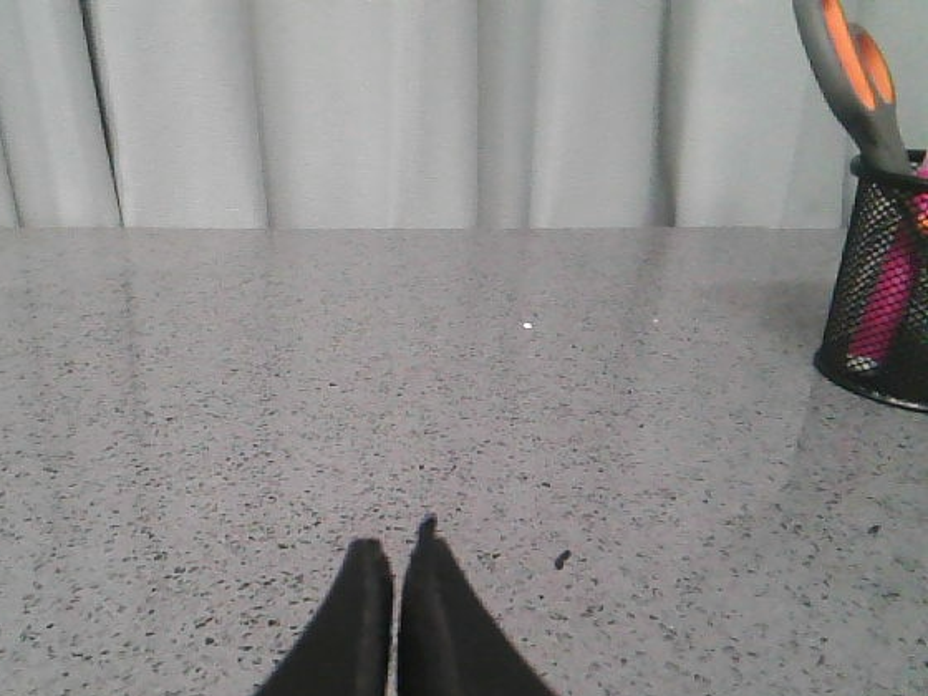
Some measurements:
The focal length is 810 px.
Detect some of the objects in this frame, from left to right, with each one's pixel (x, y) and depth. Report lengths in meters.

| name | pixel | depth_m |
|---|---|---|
| black mesh pen holder | [874, 345] | 0.365 |
| pink pen | [885, 309] | 0.357 |

